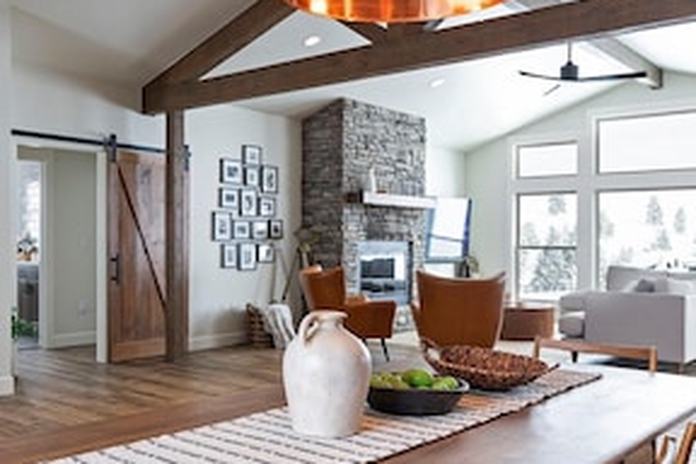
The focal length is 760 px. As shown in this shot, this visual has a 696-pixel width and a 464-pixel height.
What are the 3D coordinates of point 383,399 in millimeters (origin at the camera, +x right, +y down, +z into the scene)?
(86, 449, 2049)

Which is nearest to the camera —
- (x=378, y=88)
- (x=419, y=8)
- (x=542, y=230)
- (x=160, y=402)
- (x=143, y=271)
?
(x=419, y=8)

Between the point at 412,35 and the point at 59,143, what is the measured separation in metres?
3.27

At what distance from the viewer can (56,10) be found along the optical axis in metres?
5.65

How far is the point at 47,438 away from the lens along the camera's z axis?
173 cm

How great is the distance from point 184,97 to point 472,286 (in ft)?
10.3

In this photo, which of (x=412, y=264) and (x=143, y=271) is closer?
(x=143, y=271)

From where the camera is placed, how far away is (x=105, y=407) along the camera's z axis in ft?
16.8

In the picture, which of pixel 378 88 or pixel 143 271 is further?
pixel 378 88

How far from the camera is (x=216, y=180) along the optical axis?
828 centimetres

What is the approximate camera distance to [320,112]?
369 inches

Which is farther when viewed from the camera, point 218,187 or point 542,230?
point 542,230

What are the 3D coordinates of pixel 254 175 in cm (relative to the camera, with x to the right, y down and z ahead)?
(-111, -66, 880)

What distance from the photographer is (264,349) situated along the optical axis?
8.22m

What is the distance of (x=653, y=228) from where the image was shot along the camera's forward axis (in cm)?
1066

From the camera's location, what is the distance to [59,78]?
6.69m

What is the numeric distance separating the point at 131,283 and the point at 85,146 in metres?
1.43

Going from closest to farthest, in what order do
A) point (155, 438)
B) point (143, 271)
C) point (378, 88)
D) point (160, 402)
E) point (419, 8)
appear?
1. point (155, 438)
2. point (419, 8)
3. point (160, 402)
4. point (143, 271)
5. point (378, 88)

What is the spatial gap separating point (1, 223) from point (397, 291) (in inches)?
228

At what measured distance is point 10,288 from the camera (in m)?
5.51

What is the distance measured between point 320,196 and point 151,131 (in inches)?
97.2

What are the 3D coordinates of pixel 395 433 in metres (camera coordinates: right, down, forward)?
(0.11, 0.48, 1.84)

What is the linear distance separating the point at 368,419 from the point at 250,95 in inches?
199
